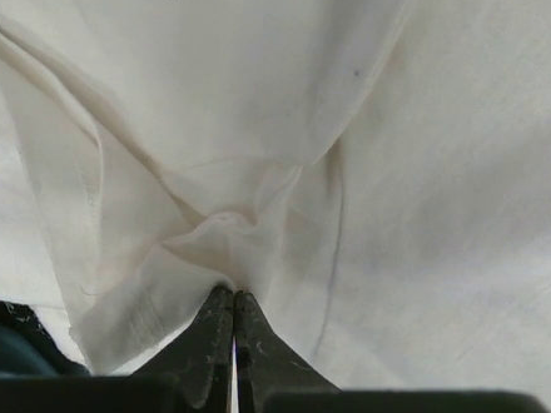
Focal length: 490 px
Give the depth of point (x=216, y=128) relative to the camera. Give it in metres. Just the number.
0.138
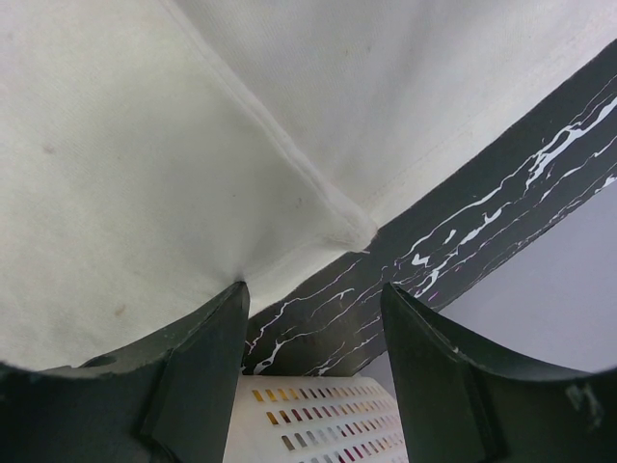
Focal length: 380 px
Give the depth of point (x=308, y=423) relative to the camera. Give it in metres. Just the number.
0.202
